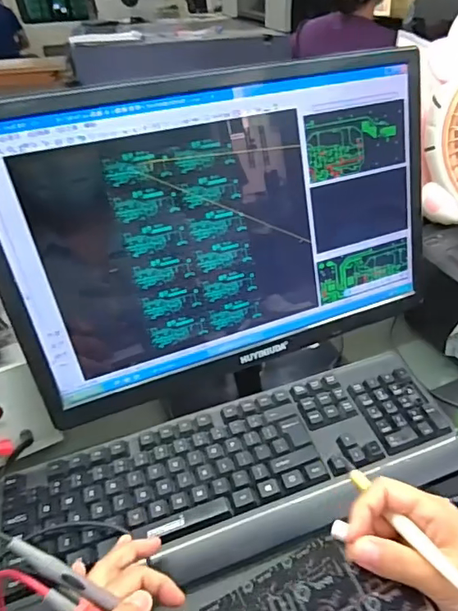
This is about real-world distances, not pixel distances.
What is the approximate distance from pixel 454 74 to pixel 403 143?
0.440 feet

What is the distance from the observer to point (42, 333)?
1.601 ft

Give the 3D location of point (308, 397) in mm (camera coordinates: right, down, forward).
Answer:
(87, 100, 543)

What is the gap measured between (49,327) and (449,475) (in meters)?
0.40

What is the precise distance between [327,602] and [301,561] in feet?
0.45

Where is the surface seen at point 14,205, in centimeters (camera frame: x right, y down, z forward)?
(-17.0, -8.1, 44.5)

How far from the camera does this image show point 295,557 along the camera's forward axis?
16.86 inches

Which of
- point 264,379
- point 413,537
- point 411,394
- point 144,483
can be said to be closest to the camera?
point 413,537

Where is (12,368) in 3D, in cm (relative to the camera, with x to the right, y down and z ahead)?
(-20.1, 6.0, 52.0)

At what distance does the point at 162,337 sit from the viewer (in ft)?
1.72

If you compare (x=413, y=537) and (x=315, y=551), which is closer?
(x=413, y=537)

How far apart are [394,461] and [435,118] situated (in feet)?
1.38

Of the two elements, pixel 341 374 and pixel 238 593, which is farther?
pixel 341 374

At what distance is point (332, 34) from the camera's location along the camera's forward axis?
1.56m

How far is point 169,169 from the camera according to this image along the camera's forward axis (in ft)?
1.55

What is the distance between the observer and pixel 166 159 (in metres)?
0.47

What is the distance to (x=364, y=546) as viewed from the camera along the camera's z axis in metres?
0.31

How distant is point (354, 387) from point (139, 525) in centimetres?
25.4

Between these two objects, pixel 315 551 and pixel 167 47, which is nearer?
pixel 315 551

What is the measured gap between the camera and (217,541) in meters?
0.44

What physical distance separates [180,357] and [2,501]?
20.0 cm

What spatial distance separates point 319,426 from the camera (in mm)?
514

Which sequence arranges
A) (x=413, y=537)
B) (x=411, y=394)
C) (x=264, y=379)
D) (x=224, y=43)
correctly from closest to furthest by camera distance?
(x=413, y=537), (x=411, y=394), (x=264, y=379), (x=224, y=43)
